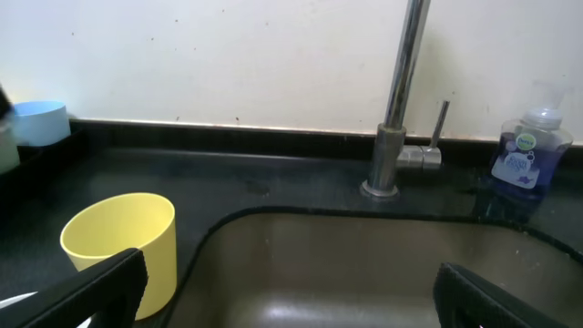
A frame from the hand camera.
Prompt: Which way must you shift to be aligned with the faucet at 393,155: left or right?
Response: right

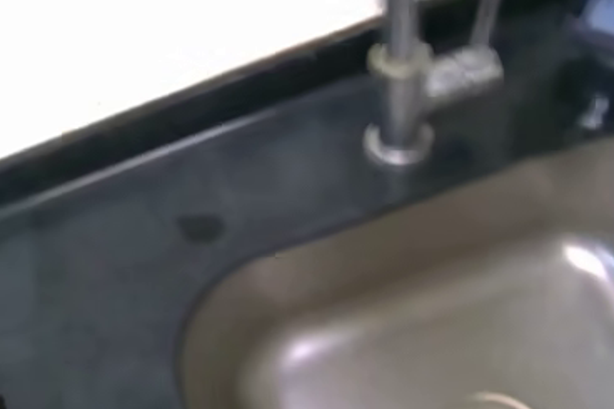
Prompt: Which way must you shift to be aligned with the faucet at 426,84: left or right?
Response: right

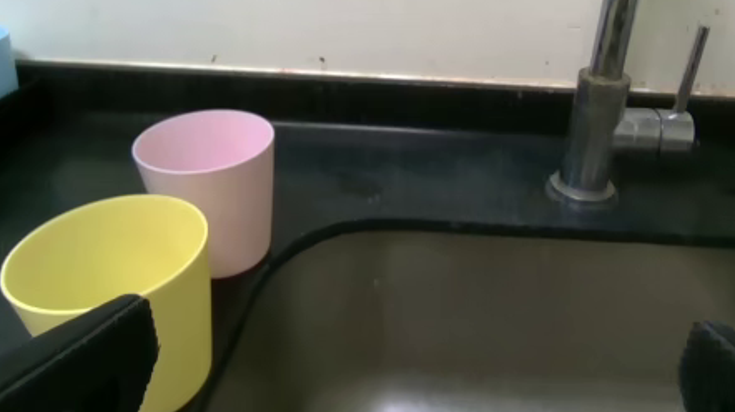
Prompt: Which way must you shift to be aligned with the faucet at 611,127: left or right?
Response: right

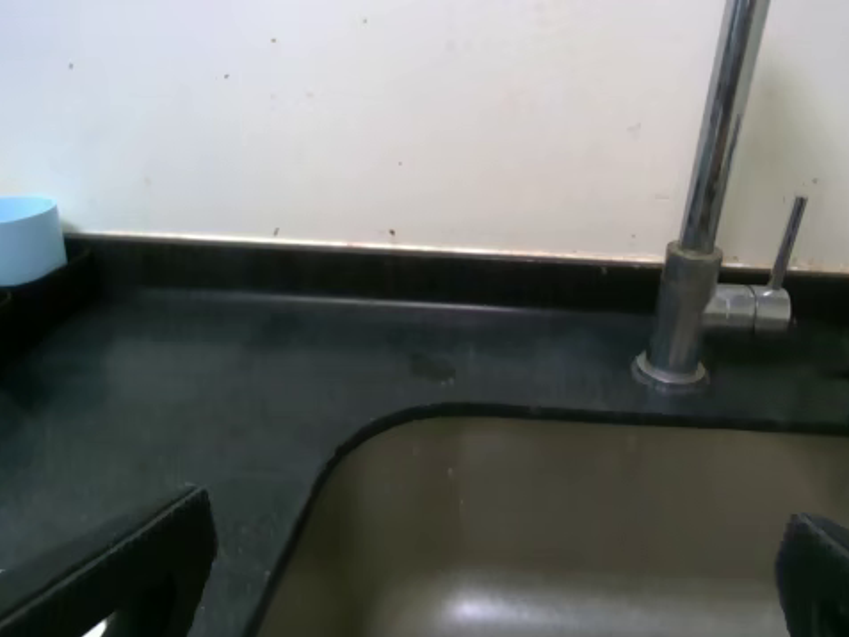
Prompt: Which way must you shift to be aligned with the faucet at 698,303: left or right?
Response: right

